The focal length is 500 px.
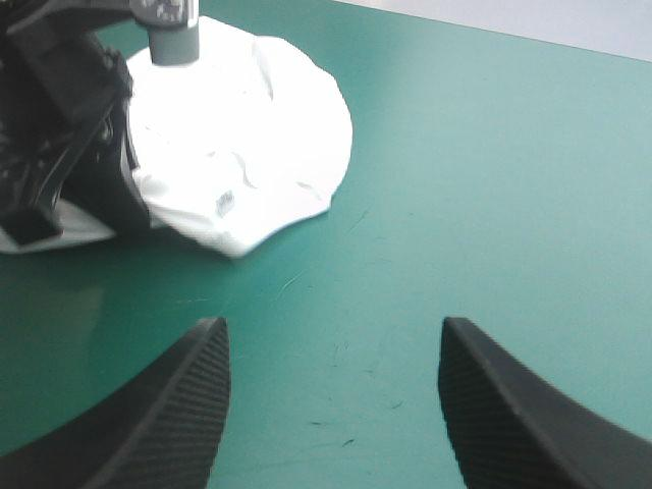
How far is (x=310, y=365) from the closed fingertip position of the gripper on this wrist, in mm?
177

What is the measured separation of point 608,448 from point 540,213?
36.1 centimetres

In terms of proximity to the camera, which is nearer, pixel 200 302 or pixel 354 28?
pixel 200 302

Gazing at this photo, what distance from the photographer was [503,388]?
0.086 m

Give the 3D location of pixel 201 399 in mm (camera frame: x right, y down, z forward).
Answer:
(-24, 35, 100)

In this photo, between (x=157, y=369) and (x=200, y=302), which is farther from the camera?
(x=200, y=302)

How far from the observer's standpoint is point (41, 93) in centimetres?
21.5

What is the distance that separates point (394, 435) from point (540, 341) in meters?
0.115

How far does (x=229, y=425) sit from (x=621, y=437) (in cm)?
22.6

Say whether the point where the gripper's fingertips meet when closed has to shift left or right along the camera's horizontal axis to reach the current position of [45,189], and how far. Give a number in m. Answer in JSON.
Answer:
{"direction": "left", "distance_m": 0.119}

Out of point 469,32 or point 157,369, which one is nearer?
point 157,369

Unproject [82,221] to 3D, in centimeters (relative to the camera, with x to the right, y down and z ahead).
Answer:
(-14.8, 0.0, 30.9)

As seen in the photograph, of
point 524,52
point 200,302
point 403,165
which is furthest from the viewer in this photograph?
point 524,52

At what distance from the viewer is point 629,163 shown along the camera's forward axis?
1.512 feet

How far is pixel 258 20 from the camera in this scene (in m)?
0.628

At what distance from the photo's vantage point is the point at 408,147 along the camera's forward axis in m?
0.455

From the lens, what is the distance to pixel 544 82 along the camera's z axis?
1.852 feet

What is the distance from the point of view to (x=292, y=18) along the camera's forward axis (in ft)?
2.101

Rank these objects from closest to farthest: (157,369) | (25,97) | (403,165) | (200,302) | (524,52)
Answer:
1. (157,369)
2. (25,97)
3. (200,302)
4. (403,165)
5. (524,52)

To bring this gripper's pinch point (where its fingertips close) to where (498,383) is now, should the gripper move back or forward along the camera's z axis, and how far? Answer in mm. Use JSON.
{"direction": "back", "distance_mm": 35}

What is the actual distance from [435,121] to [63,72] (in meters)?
0.349

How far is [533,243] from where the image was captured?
37.7 cm

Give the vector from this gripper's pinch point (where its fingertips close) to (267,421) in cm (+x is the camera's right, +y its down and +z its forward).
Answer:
(-3.2, 7.3, 14.4)

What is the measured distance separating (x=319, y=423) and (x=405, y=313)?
9.1cm

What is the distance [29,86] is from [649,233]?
42.1 centimetres

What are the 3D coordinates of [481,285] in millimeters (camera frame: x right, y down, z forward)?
(106, 44, 343)

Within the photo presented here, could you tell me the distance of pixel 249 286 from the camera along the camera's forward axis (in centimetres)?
32.8
